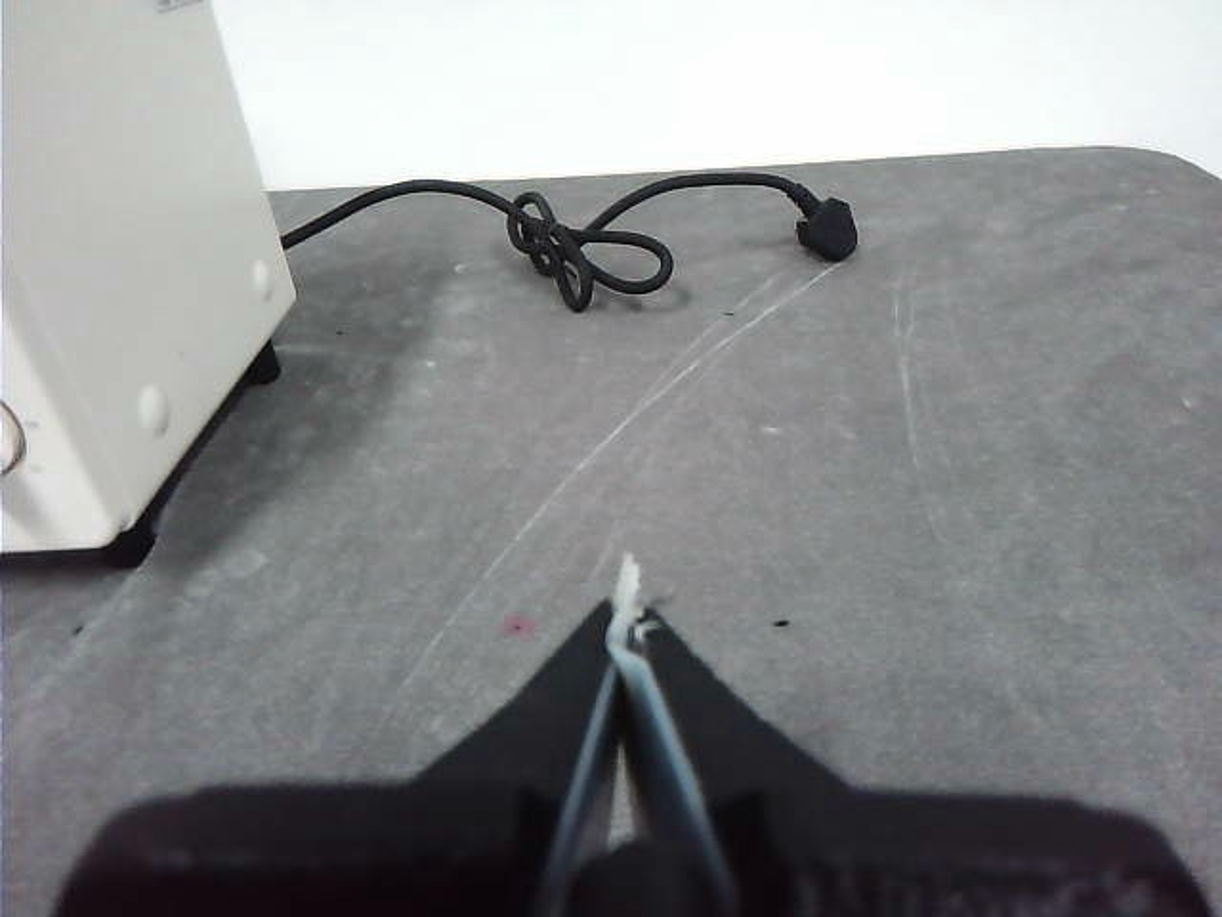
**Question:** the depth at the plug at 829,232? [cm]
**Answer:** 51.6

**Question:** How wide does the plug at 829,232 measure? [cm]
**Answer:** 3.5

